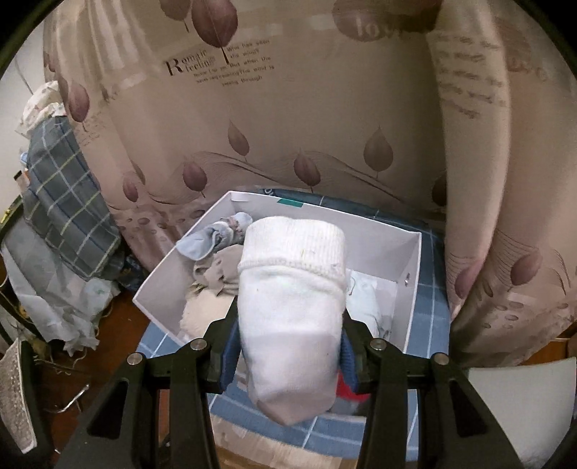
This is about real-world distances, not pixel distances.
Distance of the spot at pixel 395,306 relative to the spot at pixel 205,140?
19.6 inches
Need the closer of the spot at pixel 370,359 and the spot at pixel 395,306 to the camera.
the spot at pixel 370,359
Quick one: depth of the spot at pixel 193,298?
10.7 inches
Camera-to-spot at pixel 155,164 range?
17.7 inches
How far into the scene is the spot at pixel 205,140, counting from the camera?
17.4 inches
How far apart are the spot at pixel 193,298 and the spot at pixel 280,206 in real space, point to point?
7.0 inches
